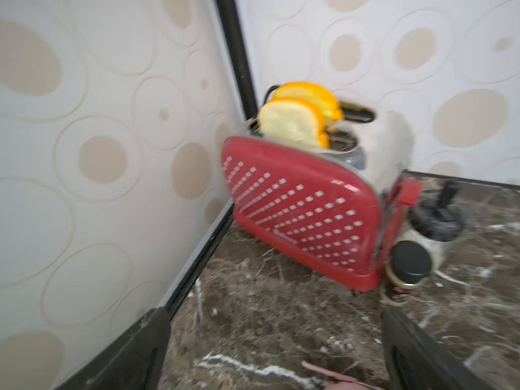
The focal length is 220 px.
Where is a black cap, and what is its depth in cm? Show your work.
Position in the image: (410, 260)
Edge pixels: (392, 271), (427, 251)
Size in the image = sqrt((427 - 392)^2 + (271 - 251)^2) = 40 px
Physical size: about 4.2 cm
Distance from the camera = focal length * physical size / size in the image = 220 * 4.2 / 40 = 23.1 cm
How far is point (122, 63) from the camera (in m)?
0.28
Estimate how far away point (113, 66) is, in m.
0.27
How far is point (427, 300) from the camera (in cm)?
30.1
